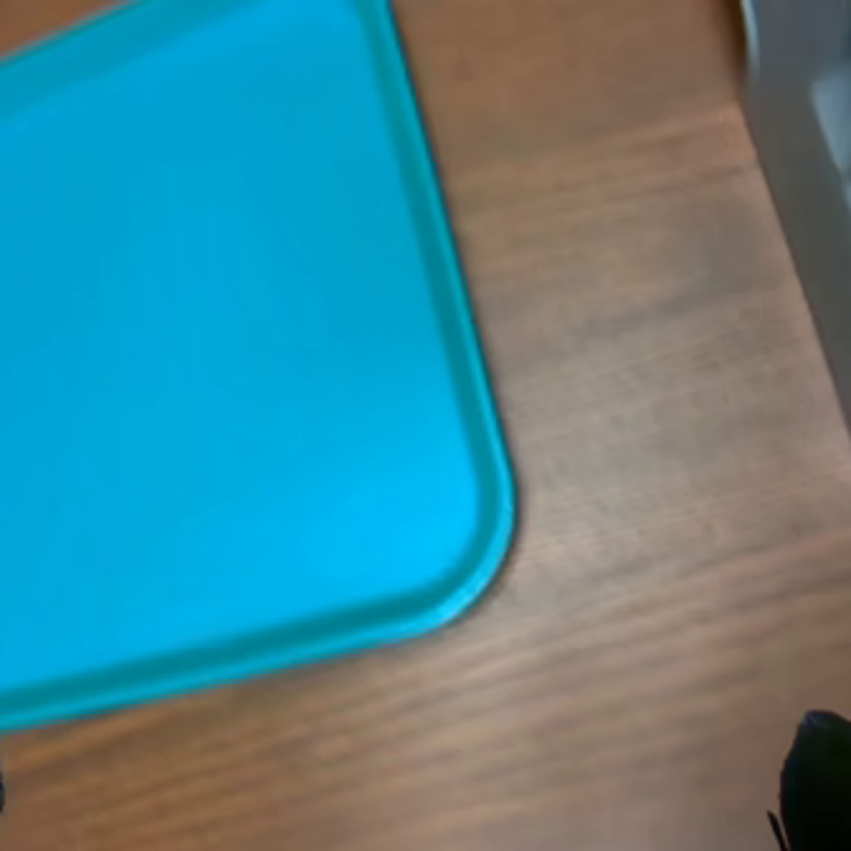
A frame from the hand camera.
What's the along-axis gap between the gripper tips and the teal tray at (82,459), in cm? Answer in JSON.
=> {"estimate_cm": 24.9}
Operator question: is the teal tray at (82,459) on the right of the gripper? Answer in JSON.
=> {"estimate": false}
